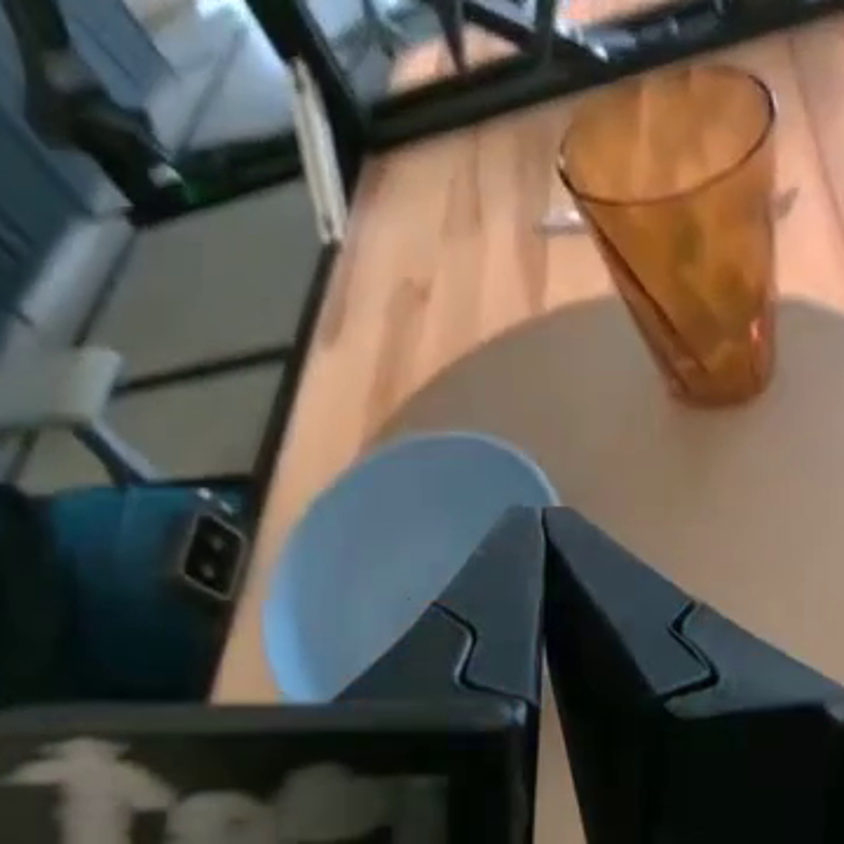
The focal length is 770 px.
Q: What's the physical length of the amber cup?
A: 149 mm.
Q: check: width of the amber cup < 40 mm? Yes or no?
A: No.
